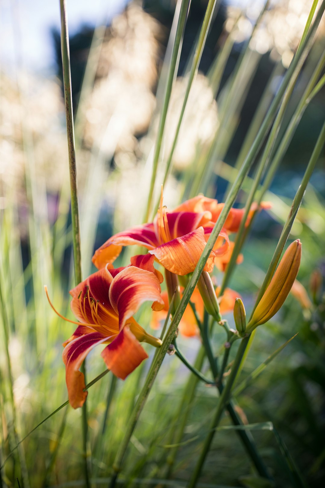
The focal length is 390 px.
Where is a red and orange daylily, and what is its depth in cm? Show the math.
Position in the image: (179, 236)
Endpoints: (94, 255), (268, 207)
Size in pixels = √((268 - 94)² + (255 - 207)²) = 180 px
True size ≈ 12.8 cm
Distance from the camera = focal length × true size / size in pixels = 390 × 12.8 / 180 = 27.7 cm
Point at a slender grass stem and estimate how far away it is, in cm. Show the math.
Position in the image: (267, 158)
Endpoints: (220, 293), (323, 55)
Size in pixels = √((323 - 220)² + (293 - 55)²) = 259 px
True size ≈ 19.4 cm
Distance from the camera = focal length × true size / size in pixels = 390 × 19.4 / 259 = 29.2 cm
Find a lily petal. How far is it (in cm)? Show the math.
Position in the image: (75, 362)
Endpoints: (70, 404), (86, 334)
Size in pixels = √((86 - 70)² + (404 - 334)²) = 72 px
True size ≈ 4.1 cm
Distance from the camera = focal length × true size / size in pixels = 390 × 4.1 / 72 = 22.2 cm
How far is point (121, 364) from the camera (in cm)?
20.1
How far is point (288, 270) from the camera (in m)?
0.240
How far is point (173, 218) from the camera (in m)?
0.290
